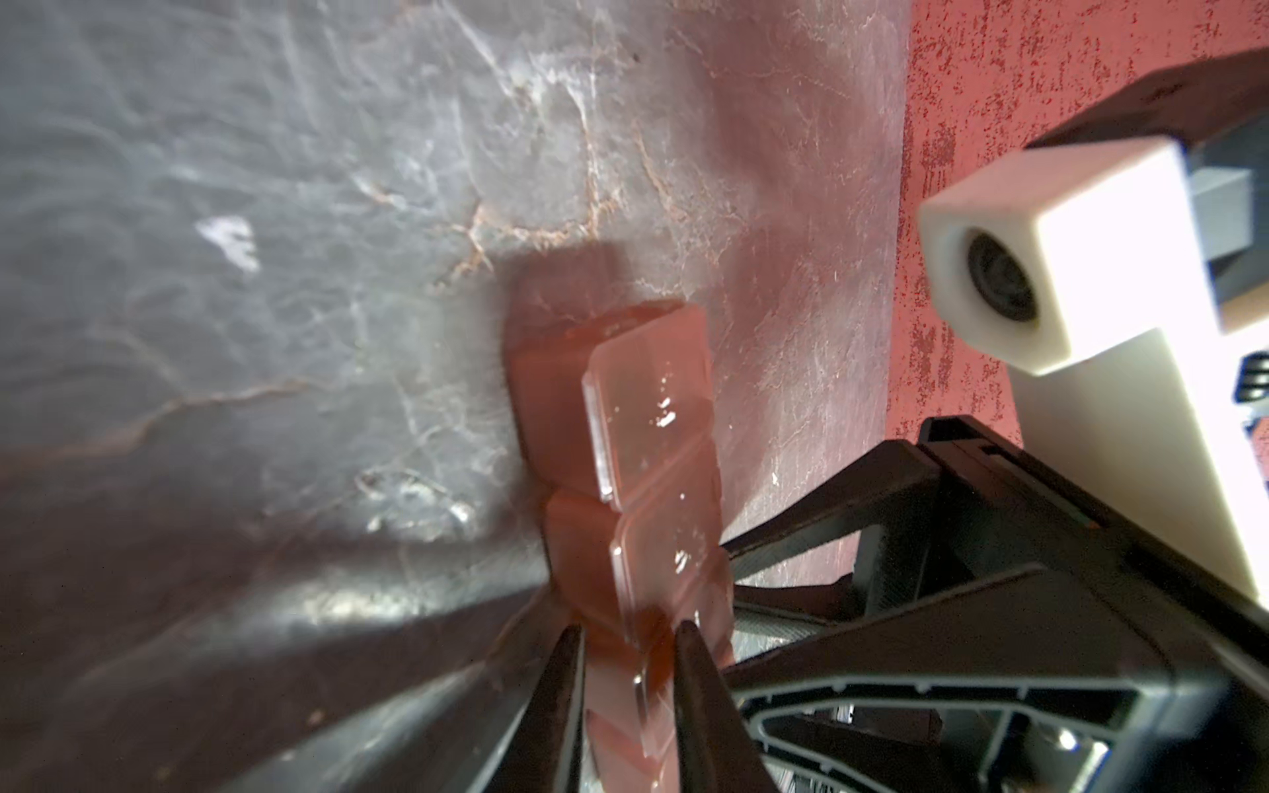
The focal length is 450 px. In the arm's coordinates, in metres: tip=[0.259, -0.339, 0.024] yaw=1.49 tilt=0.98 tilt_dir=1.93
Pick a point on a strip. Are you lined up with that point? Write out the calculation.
Strip: at (646, 424)
Where the gripper would land if it went straight down: (625, 652)
Gap right in the image ≈ -0.002 m
Gap up in the image ≈ 0.046 m
Image right, in the arm's axes = (cos(yaw), sin(yaw)) = (cos(1.49), sin(1.49)) = (0.081, 0.997)
Image up, in the arm's axes = (-sin(yaw), cos(yaw)) = (-0.997, 0.081)
Move = gap right × image right + gap up × image up = -0.002 × (0.081, 0.997) + 0.046 × (-0.997, 0.081) = (-0.046, 0.002) m
Goal = tip + move = (0.259, -0.339) + (-0.046, 0.002) = (0.213, -0.337) m
Distance to move = √((-0.046)² + 0.002²) = 0.046 m
Lined up (within 0.02 m)? 0.046 ≥ 0.02, so no
